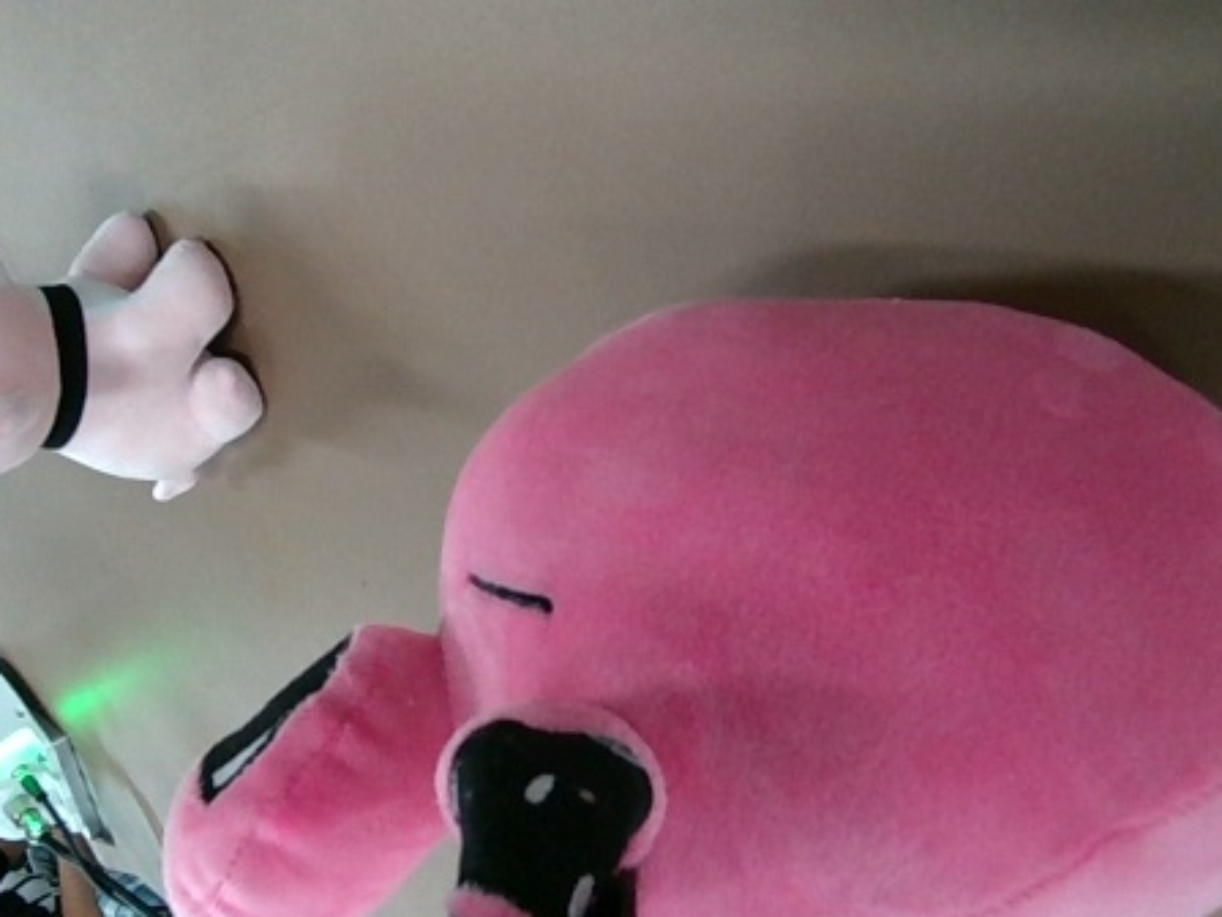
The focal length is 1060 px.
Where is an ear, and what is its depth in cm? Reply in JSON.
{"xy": [304, 817], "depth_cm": 15.5}
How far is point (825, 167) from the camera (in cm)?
26.9
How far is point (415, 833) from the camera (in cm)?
16.5
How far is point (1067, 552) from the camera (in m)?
0.154
